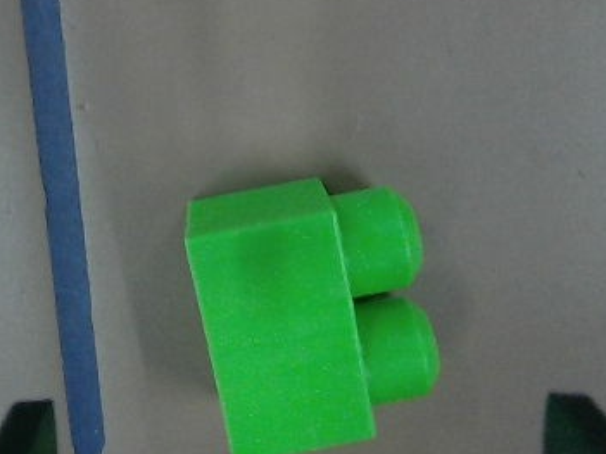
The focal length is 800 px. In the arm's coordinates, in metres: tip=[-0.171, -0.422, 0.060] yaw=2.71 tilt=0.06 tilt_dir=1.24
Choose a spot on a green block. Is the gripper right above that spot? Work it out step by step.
Green block: pixel (294, 335)
Where the gripper would land: (285, 341)
Offset right in the image ≈ 0.002 m
Offset up in the image ≈ 0.002 m
Image right, in the arm's axes = (cos(yaw), sin(yaw)) = (cos(2.71), sin(2.71)) = (-0.908, 0.418)
Image up, in the arm's axes = (-sin(yaw), cos(yaw)) = (-0.418, -0.908)
Move = offset right × image right + offset up × image up = 0.002 × (-0.908, 0.418) + 0.002 × (-0.418, -0.908) = (-0.003, -0.001) m
New position = tip + move = (-0.171, -0.422) + (-0.003, -0.001) = (-0.174, -0.423) m
Length of the move = √((-0.003)² + (-0.001)²) = 0.003 m
Lined up (within 0.02 m)? 0.003 < 0.02, so yes
